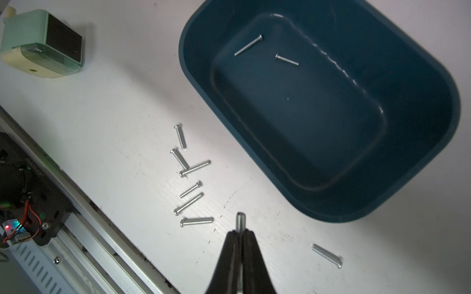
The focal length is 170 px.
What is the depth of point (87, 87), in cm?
27.0
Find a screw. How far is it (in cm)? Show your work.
Pixel: (185, 222)
Endpoints: (180, 223), (213, 218)
Apparent size = √((213 - 180)² + (223 - 218)²) = 33 px
Physical size ≈ 4.5 cm
Depth = focal length · physical size / apparent size = 170 · 4.5 / 33 = 23.2 cm
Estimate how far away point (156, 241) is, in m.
0.229
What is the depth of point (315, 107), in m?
0.209
